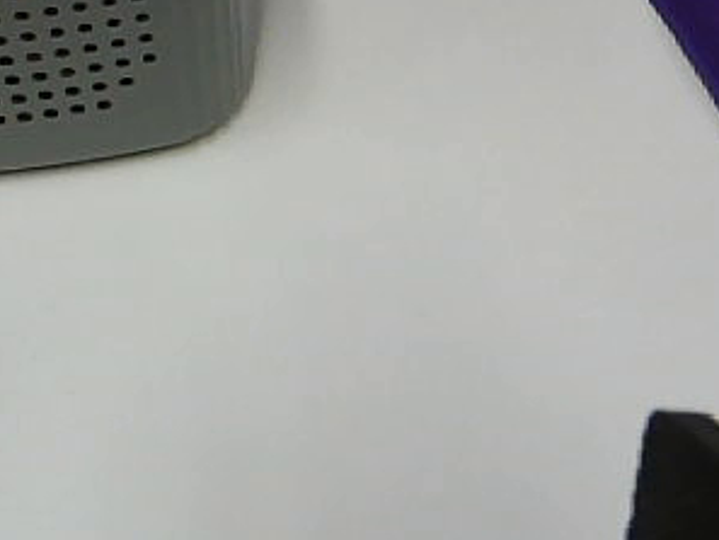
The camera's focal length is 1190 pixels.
(1) Is the surface at [342, 391] or the surface at [68, 168] the nearer one?
Solution: surface at [342, 391]
(2) Give me the range from the camera to the surface at [570, 64]. (Unit: cm) Number only.
Solution: 51
(3) Estimate the camera's range to the surface at [560, 272]. (Unit: cm) Number only.
Solution: 44
(4) Along the viewing direction, how far away is the surface at [650, 161] in cm? Number only.
Solution: 48
(5) I want to know how far the surface at [478, 279] is from the camera. (Unit: cm) Number only.
Solution: 44
(6) Check whether the distance from the camera to the surface at [49, 146] exceeds 100 cm. (Y/N)
Solution: N.
